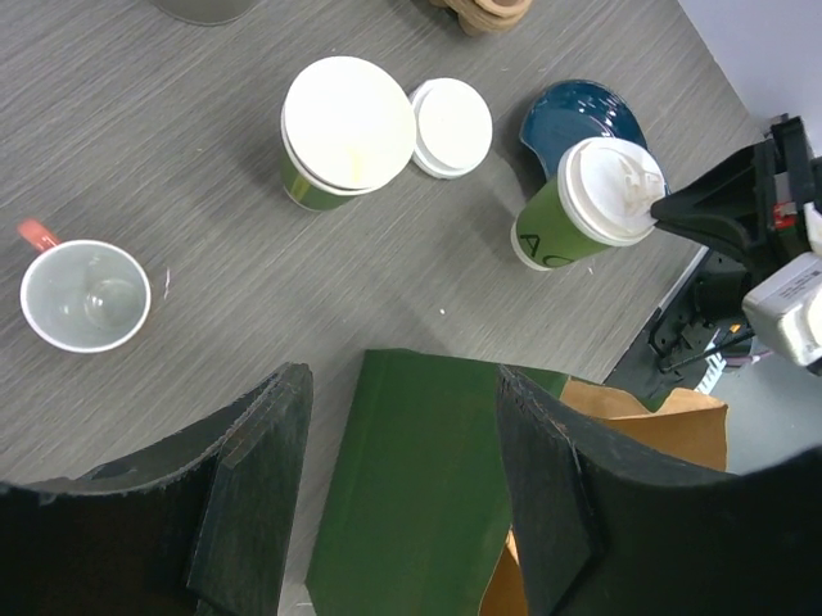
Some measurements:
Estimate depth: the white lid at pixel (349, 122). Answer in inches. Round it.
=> The camera is separated from the white lid at pixel (349, 122) by 13 in.
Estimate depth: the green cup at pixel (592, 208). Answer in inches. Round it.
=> The camera is separated from the green cup at pixel (592, 208) by 15 in.
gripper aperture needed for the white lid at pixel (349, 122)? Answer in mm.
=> The width of the white lid at pixel (349, 122) is 88 mm.
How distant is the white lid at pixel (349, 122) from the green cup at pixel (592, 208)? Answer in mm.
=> In the real scene, the green cup at pixel (592, 208) and the white lid at pixel (349, 122) are separated by 185 mm, point to point.
